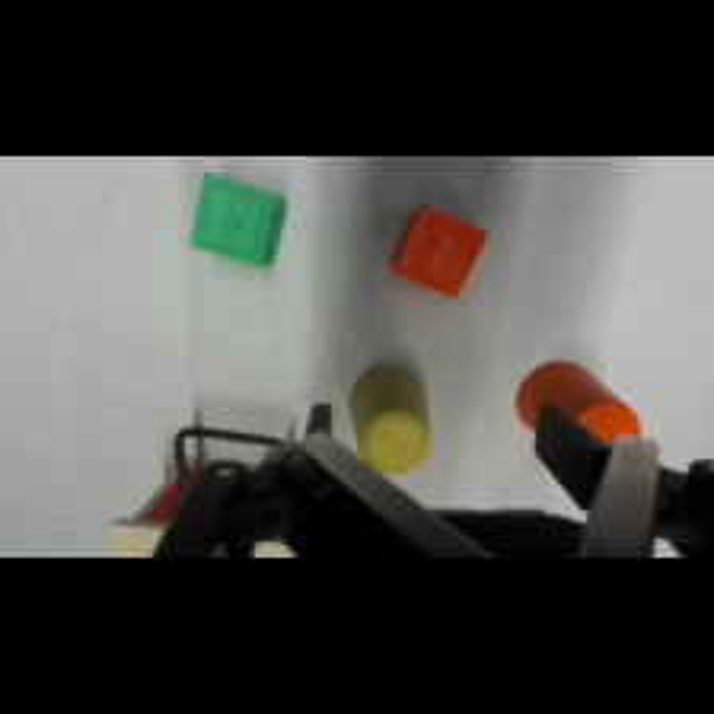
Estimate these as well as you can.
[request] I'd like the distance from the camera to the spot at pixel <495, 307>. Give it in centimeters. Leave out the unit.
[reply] 35.9
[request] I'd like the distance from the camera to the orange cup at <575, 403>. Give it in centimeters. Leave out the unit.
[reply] 31.2
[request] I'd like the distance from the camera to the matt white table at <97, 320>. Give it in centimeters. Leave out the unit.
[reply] 36.8
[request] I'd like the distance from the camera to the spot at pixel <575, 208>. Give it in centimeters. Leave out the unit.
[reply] 33.6
